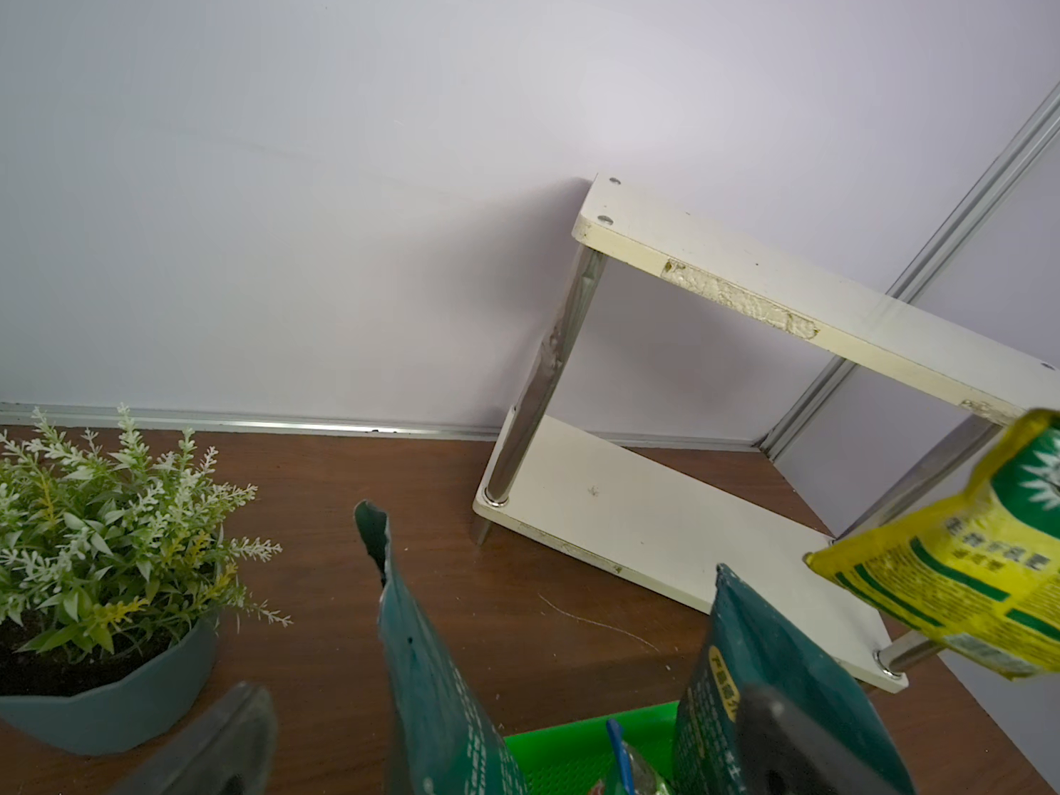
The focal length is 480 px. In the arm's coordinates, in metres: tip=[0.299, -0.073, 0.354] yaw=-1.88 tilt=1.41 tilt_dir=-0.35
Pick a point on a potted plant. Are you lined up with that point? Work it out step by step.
Potted plant: at (75, 619)
Going straight down, the gripper lands: below the image
Offset right in the image: about -0.167 m
Offset up in the image: about 0.088 m
Image right, in the arm's axes = (cos(yaw), sin(yaw)) = (cos(-1.88), sin(-1.88)) = (-0.304, -0.953)
Image up, in the arm's axes = (-sin(yaw), cos(yaw)) = (0.953, -0.304)
Move = offset right * image right + offset up * image up = -0.167 * (-0.304, -0.953) + 0.088 * (0.953, -0.304) = (0.135, 0.132) m
Goal = tip + move = (0.299, -0.073) + (0.135, 0.132) = (0.434, 0.059) m
Distance to move = sqrt(0.135^2 + 0.132^2) = 0.189 m
Lined up (within 0.02 m)? 0.189 >= 0.02, so no
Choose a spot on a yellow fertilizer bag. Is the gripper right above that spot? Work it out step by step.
Yellow fertilizer bag: at (1030, 571)
Going straight down, the gripper lands: below the image
Offset right in the image: about 0.335 m
Offset up in the image: about 0.129 m
Image right, in the arm's axes = (cos(yaw), sin(yaw)) = (cos(-1.88), sin(-1.88)) = (-0.304, -0.953)
Image up, in the arm's axes = (-sin(yaw), cos(yaw)) = (0.953, -0.304)
Move = offset right * image right + offset up * image up = 0.335 * (-0.304, -0.953) + 0.129 * (0.953, -0.304) = (0.021, -0.358) m
Goal = tip + move = (0.299, -0.073) + (0.021, -0.358) = (0.320, -0.431) m
Distance to move = sqrt(0.021^2 + (-0.358)^2) = 0.359 m
Lined up (within 0.02 m)? 0.359 >= 0.02, so no
